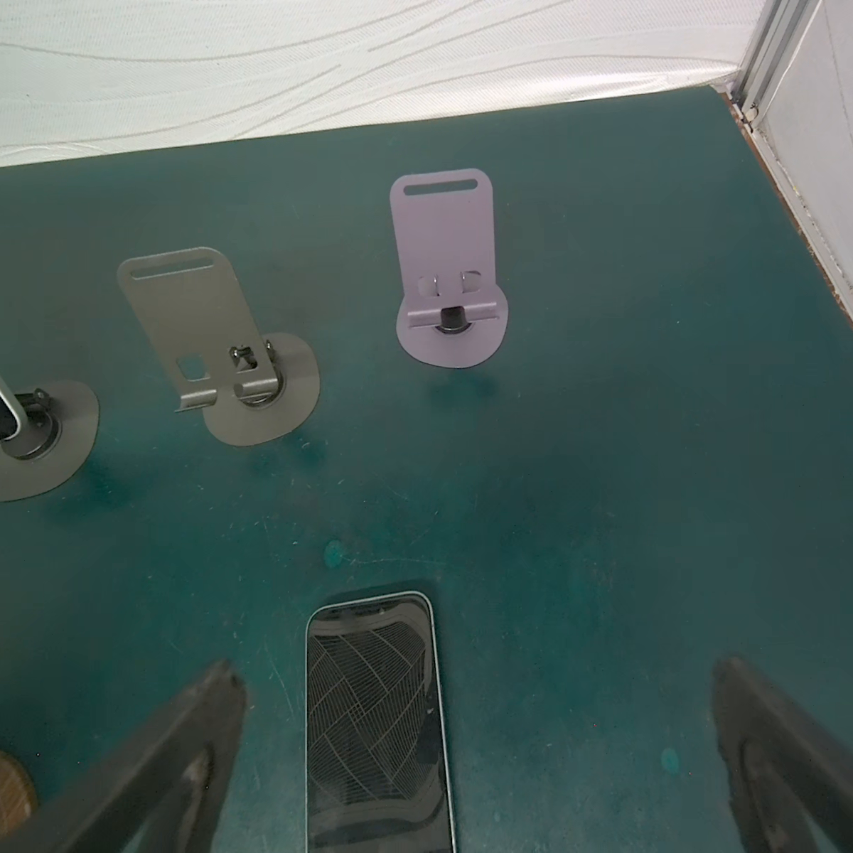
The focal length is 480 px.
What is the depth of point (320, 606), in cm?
28.0
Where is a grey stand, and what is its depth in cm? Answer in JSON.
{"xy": [242, 374], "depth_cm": 28.7}
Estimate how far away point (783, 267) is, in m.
0.379
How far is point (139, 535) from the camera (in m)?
0.299
